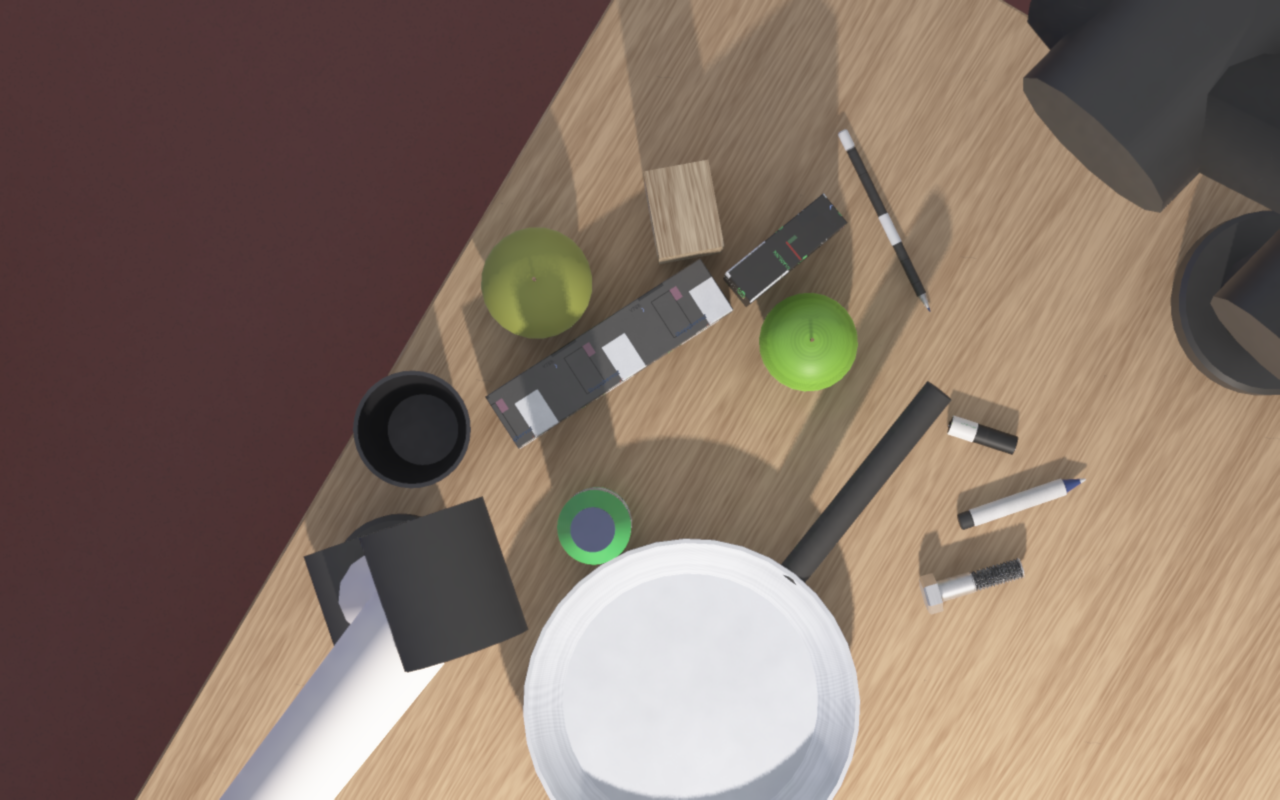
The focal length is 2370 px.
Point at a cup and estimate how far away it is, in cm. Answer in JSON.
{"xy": [412, 429], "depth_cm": 173.3}
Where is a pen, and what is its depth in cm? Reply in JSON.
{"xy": [884, 217], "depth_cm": 173.1}
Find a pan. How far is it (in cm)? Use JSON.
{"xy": [707, 664], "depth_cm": 173.0}
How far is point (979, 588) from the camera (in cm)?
171.9
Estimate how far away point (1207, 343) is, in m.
1.702
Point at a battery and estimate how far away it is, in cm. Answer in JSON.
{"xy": [982, 435], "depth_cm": 172.2}
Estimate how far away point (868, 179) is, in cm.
173.2
